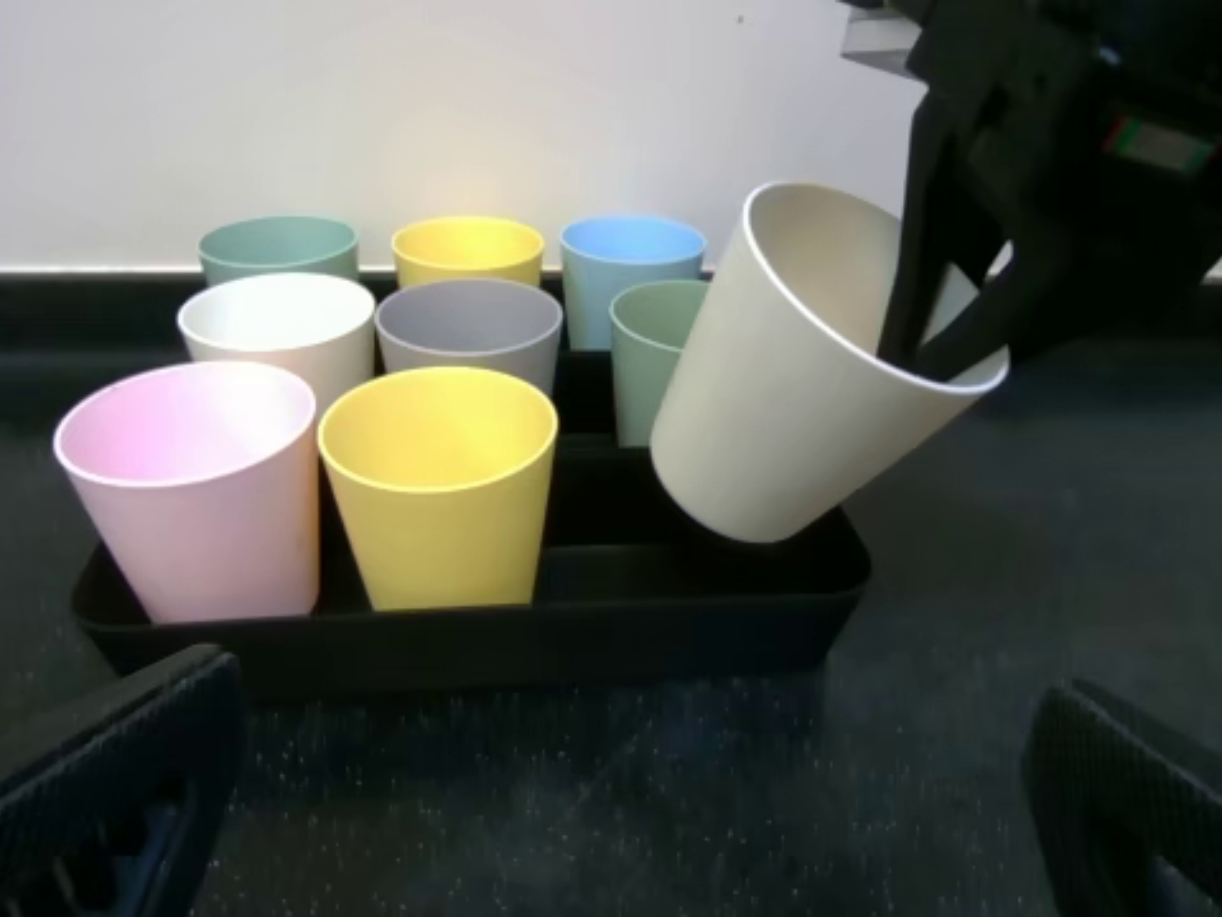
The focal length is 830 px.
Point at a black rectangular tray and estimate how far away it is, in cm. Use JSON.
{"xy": [665, 602], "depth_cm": 26.0}
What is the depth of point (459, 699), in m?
0.279
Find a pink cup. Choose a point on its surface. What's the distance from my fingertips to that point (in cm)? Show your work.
Where the fingertips would meet: pixel (595, 766), depth ~ 9.6 cm
Pink cup: pixel (189, 444), depth ~ 28.4 cm
Forward = object depth - fingertip depth = 28.4 - 9.6 = 18.8 cm
Right of the fingertips ~ -14.0 cm
Down from the fingertips ~ -4.1 cm
Distance = sqrt(forward**2 + right**2 + down**2) = sqrt(18.8**2 + (-14.0)**2 + (-4.1)**2) = 23.8 cm
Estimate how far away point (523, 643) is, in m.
0.264
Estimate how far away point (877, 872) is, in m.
0.233
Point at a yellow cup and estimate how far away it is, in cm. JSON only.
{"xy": [434, 434], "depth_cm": 29.5}
